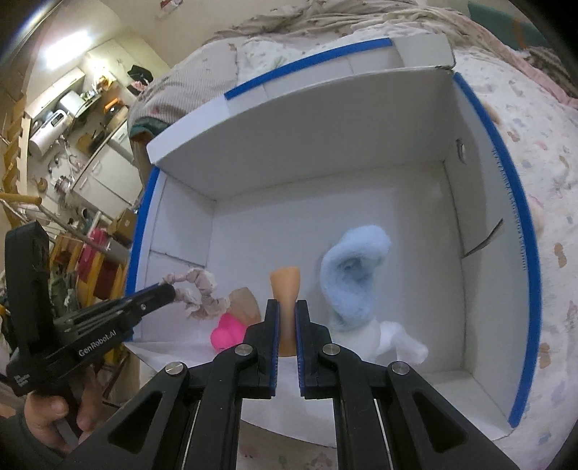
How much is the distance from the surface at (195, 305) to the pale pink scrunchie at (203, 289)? 1.7 cm
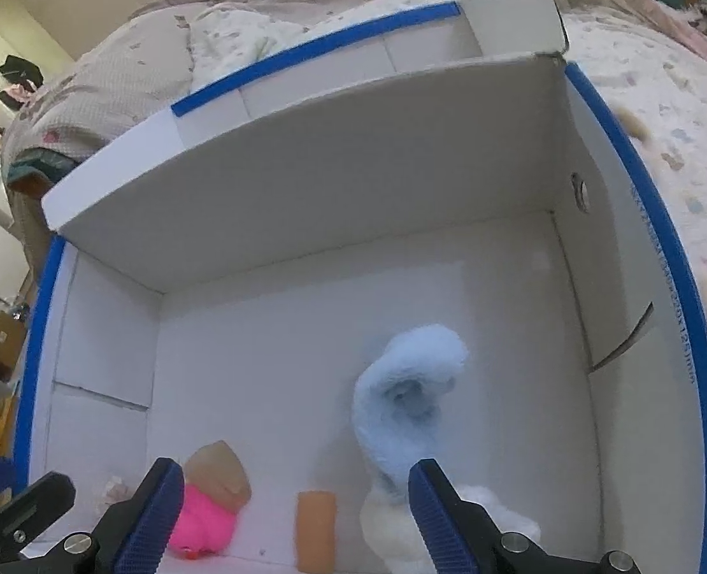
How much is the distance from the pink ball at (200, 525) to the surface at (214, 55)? 89.6 cm
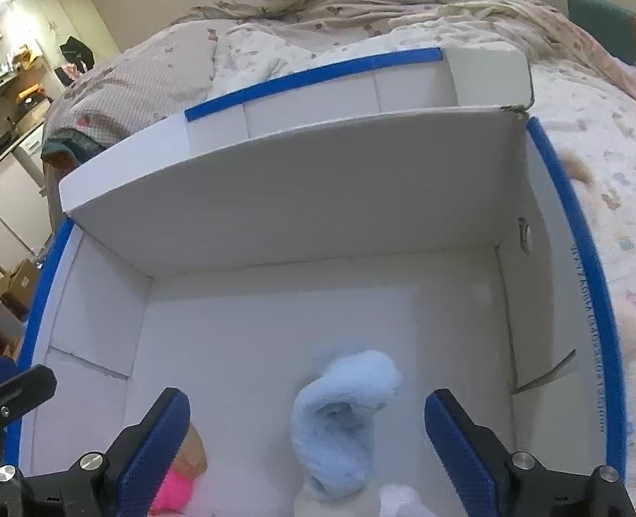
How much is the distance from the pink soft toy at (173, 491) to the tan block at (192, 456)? 3.3 cm
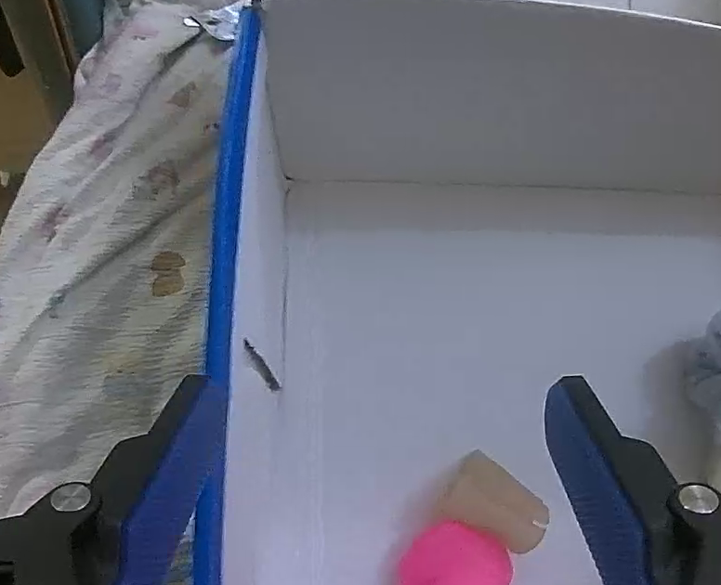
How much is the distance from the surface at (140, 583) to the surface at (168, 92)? 36.9 cm
